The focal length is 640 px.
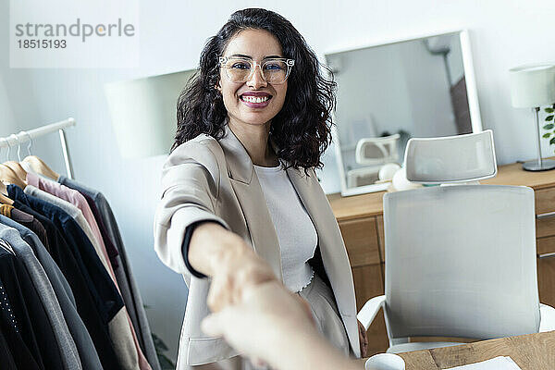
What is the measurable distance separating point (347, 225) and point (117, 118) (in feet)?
3.46

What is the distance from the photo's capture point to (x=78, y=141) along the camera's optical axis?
3.15 meters

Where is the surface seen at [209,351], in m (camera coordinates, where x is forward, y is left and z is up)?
(1.35, 0.14, -0.35)

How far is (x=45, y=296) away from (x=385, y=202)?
40.8 inches

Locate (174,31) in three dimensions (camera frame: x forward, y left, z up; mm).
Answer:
(3066, 493, 732)

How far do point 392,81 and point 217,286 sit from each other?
2.77 metres

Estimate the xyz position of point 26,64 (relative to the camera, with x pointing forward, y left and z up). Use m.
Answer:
(3.08, 1.21, 0.58)

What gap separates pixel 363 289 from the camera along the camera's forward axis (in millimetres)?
2758

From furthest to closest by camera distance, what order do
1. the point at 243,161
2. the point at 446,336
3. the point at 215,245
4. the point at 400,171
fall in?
the point at 400,171, the point at 446,336, the point at 243,161, the point at 215,245

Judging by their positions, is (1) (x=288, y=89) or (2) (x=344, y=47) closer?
(1) (x=288, y=89)

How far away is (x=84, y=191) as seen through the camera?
2271mm

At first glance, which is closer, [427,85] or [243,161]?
[243,161]

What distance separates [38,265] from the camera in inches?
60.2

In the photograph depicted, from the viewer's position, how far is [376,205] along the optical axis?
2820mm

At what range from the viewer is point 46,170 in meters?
2.27

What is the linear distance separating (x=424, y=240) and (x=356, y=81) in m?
1.26

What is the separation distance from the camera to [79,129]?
123 inches

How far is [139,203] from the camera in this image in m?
3.20

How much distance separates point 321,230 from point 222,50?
1.67 ft

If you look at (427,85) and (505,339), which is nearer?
(505,339)

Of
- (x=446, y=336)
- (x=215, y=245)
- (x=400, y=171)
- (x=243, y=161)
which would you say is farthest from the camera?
(x=400, y=171)

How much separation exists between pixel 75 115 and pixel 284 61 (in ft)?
6.30

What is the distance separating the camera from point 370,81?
3.08 meters
